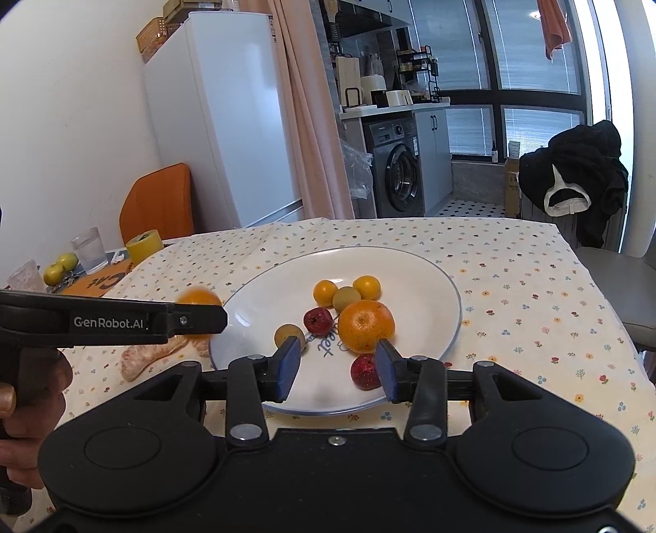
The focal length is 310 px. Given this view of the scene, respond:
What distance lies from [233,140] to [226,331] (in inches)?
36.21

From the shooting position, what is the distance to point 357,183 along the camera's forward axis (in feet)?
4.925

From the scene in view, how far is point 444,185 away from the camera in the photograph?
2432 millimetres

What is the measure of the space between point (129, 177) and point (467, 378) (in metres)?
1.512

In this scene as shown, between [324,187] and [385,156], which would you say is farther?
[385,156]

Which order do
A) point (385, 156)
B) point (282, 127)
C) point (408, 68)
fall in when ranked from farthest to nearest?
point (408, 68)
point (385, 156)
point (282, 127)

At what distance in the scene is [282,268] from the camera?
1.066ft

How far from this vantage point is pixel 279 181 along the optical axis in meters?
1.173

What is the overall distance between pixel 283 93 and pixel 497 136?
1.991 meters

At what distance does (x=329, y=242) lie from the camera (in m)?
0.446

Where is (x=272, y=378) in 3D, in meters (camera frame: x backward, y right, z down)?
(-0.092, -0.021, 0.034)

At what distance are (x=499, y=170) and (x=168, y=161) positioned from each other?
2383 millimetres

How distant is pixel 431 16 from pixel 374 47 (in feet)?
2.139

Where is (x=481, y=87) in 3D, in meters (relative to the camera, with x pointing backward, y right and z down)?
(-2.072, 1.241, -1.583)

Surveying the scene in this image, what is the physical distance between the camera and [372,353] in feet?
0.731

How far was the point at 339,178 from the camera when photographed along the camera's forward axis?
1.323 m

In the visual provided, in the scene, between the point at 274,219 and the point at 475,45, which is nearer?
the point at 274,219

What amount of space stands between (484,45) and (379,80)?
1066 mm

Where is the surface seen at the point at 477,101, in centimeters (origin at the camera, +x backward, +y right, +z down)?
(-214.2, 121.1, -146.1)

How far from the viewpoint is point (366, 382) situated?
202 mm

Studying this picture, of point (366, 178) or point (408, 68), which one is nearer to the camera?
point (366, 178)

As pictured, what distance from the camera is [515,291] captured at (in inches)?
10.58

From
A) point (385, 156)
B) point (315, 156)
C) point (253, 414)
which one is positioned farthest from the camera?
point (385, 156)
